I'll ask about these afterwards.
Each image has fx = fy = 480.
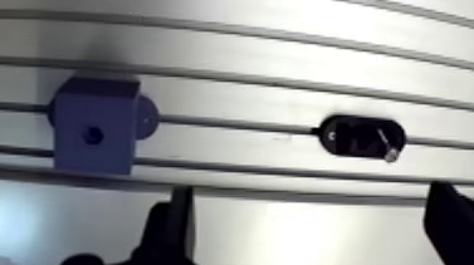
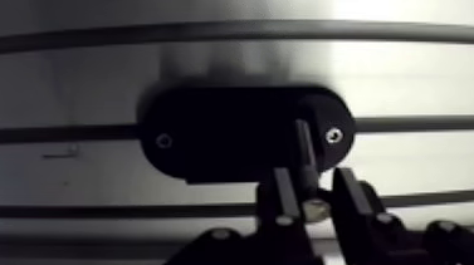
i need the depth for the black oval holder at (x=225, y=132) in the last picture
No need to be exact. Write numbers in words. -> Twenty-two centimetres
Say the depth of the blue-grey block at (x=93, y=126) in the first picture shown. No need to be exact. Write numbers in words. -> Forty-three centimetres
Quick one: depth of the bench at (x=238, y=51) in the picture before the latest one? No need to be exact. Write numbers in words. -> Forty-nine centimetres
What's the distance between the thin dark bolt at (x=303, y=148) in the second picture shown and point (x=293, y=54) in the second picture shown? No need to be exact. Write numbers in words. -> Five centimetres
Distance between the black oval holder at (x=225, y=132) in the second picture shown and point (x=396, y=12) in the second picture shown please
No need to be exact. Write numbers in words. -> Ten centimetres
